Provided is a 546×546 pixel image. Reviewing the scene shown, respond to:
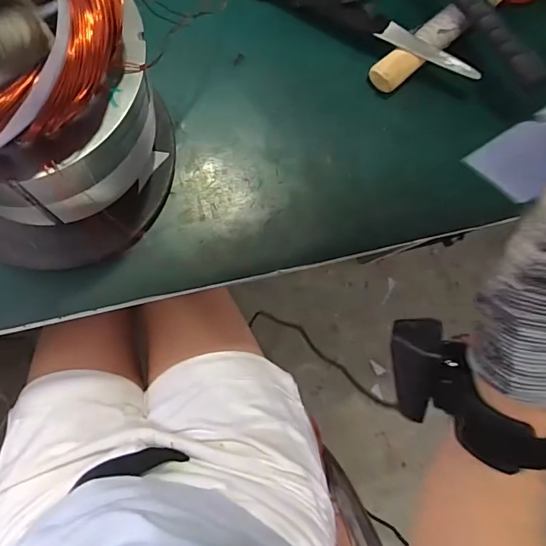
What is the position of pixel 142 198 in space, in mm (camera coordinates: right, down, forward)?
(-108, -61, 362)

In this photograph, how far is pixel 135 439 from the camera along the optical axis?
1.619 feet

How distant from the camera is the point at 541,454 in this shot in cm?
30.2

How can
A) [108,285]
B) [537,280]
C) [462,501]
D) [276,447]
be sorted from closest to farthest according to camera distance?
[537,280] → [462,501] → [108,285] → [276,447]

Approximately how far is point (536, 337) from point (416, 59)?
253 millimetres

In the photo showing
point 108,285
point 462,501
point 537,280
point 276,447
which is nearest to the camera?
point 537,280

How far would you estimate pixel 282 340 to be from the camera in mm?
1145

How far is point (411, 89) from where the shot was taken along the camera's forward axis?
16.55 inches

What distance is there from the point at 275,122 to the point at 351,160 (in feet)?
0.240

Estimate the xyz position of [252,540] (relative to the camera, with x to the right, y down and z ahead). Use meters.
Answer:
(-0.023, 0.208, 0.417)

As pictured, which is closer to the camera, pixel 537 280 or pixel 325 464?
pixel 537 280

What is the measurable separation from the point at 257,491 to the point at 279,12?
45.1 cm

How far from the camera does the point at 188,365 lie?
1.766 ft

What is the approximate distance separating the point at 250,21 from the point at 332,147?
143mm

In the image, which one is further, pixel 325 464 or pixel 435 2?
pixel 325 464

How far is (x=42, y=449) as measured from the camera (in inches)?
19.20

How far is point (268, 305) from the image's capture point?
3.963 feet

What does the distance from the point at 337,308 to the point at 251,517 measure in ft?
2.429

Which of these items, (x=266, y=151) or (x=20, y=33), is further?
(x=266, y=151)

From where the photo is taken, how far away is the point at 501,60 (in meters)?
0.395

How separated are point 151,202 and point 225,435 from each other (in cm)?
26.9

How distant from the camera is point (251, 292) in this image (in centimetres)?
122.5

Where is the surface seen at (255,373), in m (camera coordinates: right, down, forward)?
(-0.026, 0.107, 0.553)
